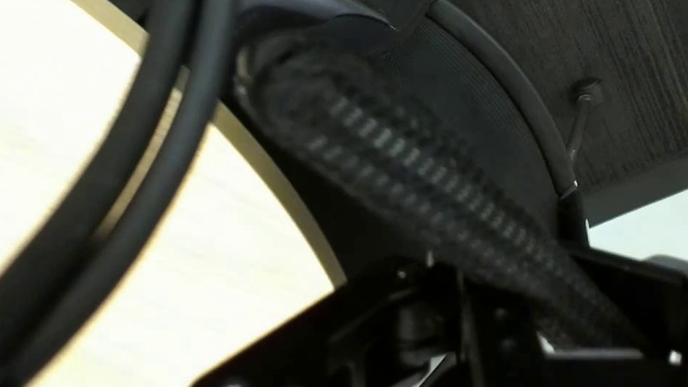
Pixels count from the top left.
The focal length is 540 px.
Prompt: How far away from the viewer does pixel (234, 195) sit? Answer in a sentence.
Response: Pixel (234, 195) is at a depth of 349 millimeters.

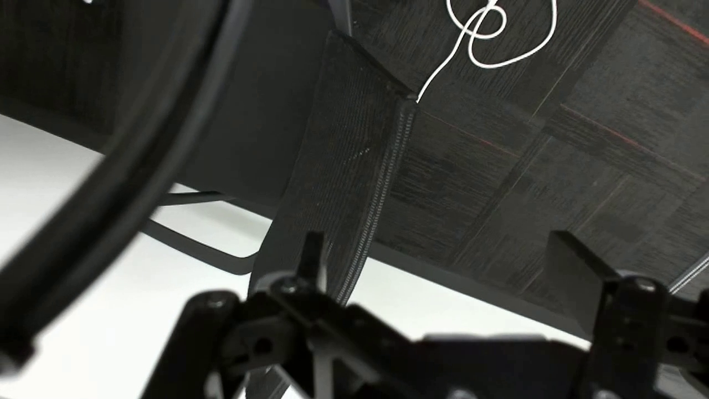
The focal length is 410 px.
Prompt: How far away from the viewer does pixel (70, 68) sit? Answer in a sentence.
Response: Pixel (70, 68) is at a depth of 1243 millimeters.

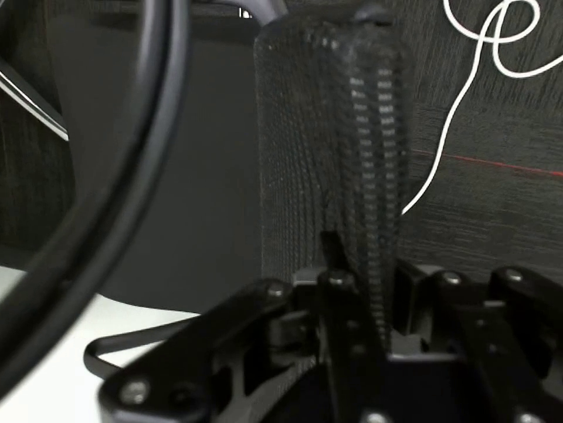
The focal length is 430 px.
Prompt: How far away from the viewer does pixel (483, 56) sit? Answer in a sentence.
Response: Pixel (483, 56) is at a depth of 954 millimeters.

